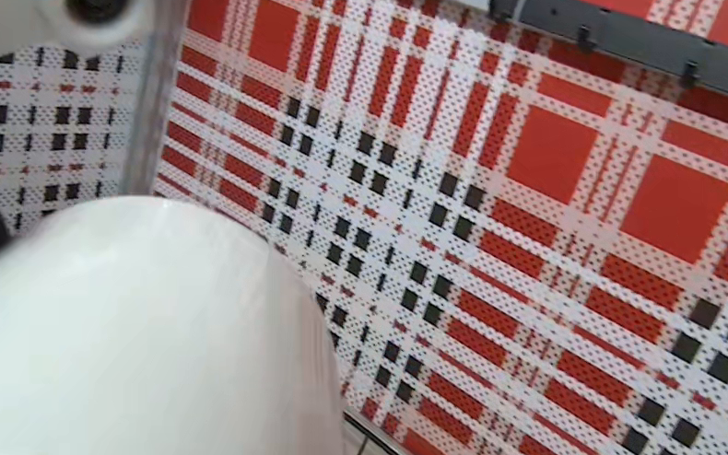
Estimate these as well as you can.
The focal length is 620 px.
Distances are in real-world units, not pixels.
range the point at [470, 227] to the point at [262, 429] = 23.1 in
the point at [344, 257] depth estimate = 29.5 in
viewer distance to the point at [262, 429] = 3.2 in
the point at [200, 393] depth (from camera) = 3.1 in
